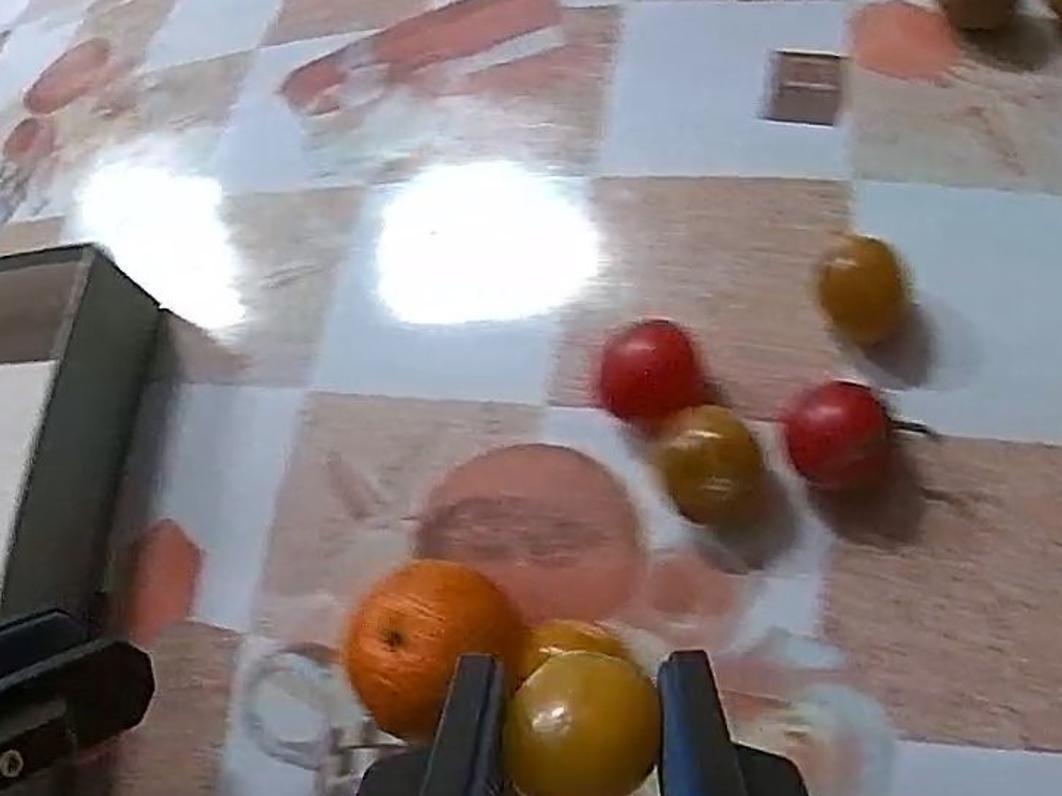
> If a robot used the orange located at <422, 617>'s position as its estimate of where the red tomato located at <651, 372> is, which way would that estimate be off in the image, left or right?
Left.
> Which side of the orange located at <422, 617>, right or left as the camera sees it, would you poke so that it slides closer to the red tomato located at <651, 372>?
Left.
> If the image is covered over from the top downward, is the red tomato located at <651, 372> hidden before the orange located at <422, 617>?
Yes.
